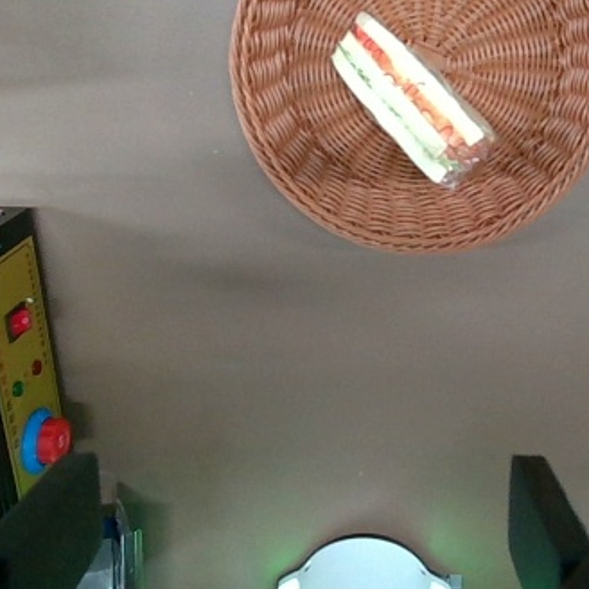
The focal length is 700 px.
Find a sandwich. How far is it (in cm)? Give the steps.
Location: (410, 99)
Endpoints: (381, 126), (436, 72)
Span in pixels = √((436 - 381)² + (126 - 72)²) = 77 px
Actual span ≈ 5.4 cm
Depth = focal length × actual span / span in pixels = 700 × 5.4 / 77 = 49.1 cm
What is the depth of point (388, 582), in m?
0.685
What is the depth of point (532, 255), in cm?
62.5
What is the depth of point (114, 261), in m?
0.638
